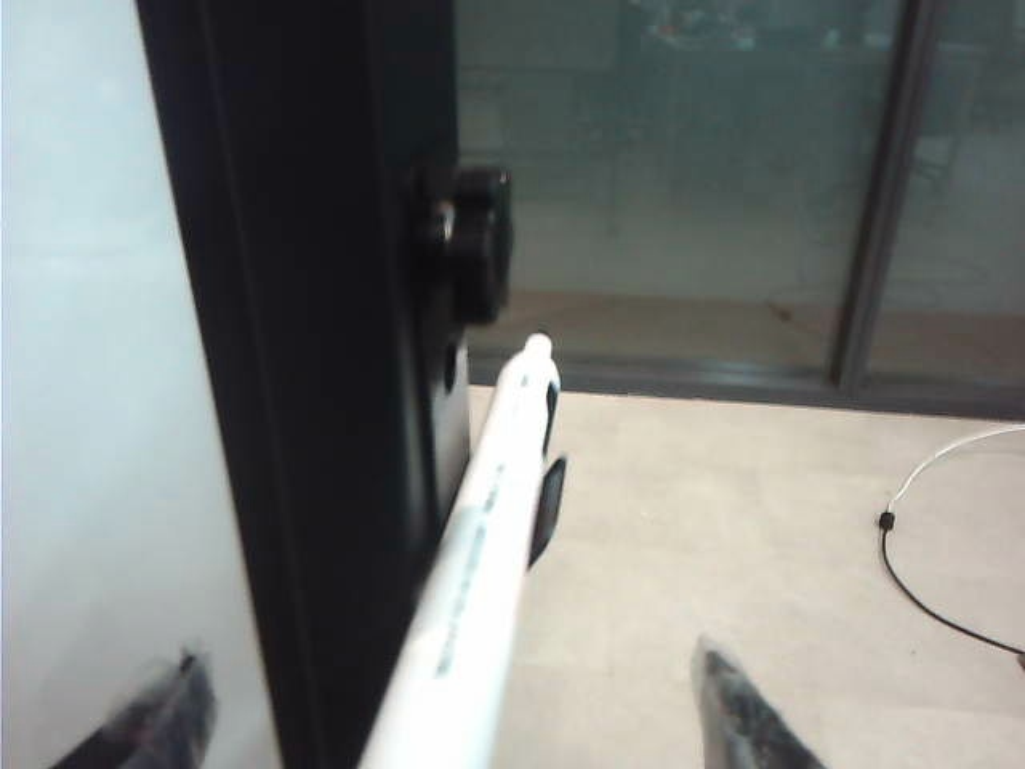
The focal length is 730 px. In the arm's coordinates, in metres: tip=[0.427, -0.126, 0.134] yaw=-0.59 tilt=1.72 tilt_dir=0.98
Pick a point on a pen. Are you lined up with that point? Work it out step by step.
Pen: pixel (482, 547)
Spot straight below the gripper: (453, 665)
Offset right in the picture ≈ 0.003 m
Offset up in the picture ≈ 0.021 m
Picture right, in the arm's axes = (cos(yaw), sin(yaw)) = (cos(-0.59), sin(-0.59)) = (0.831, -0.556)
Picture up, in the arm's axes = (-sin(yaw), cos(yaw)) = (0.556, 0.831)
Move = offset right × picture right + offset up × picture up = 0.003 × (0.831, -0.556) + 0.021 × (0.556, 0.831) = (0.014, 0.016) m
Target = tip + move = (0.427, -0.126) + (0.014, 0.016) = (0.441, -0.110) m
Distance to move = √(0.014² + 0.016²) = 0.021 m
Lined up (within 0.02 m)? 0.021 ≥ 0.02, so no
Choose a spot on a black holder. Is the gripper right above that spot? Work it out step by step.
Black holder: pixel (545, 502)
Spot straight below the gripper: (453, 665)
Offset right in the picture ≈ 0.012 m
Offset up in the picture ≈ 0.041 m
Picture right, in the arm's axes = (cos(yaw), sin(yaw)) = (cos(-0.59), sin(-0.59)) = (0.831, -0.556)
Picture up, in the arm's axes = (-sin(yaw), cos(yaw)) = (0.556, 0.831)
Move = offset right × picture right + offset up × picture up = 0.012 × (0.831, -0.556) + 0.041 × (0.556, 0.831) = (0.033, 0.027) m
Target = tip + move = (0.427, -0.126) + (0.033, 0.027) = (0.460, -0.099) m
Distance to move = √(0.033² + 0.027²) = 0.043 m
Lined up (within 0.02 m)? 0.043 ≥ 0.02, so no
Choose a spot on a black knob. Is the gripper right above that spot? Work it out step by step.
Black knob: pixel (476, 241)
Spot straight below the gripper: (453, 665)
Offset right in the picture ≈ 0.001 m
Offset up in the picture ≈ 0.025 m
Picture right, in the arm's axes = (cos(yaw), sin(yaw)) = (cos(-0.59), sin(-0.59)) = (0.831, -0.556)
Picture up, in the arm's axes = (-sin(yaw), cos(yaw)) = (0.556, 0.831)
Move = offset right × picture right + offset up × picture up = 0.001 × (0.831, -0.556) + 0.025 × (0.556, 0.831) = (0.015, 0.020) m
Target = tip + move = (0.427, -0.126) + (0.015, 0.020) = (0.442, -0.106) m
Distance to move = √(0.015² + 0.020²) = 0.025 m
Lined up (within 0.02 m)? 0.025 ≥ 0.02, so no
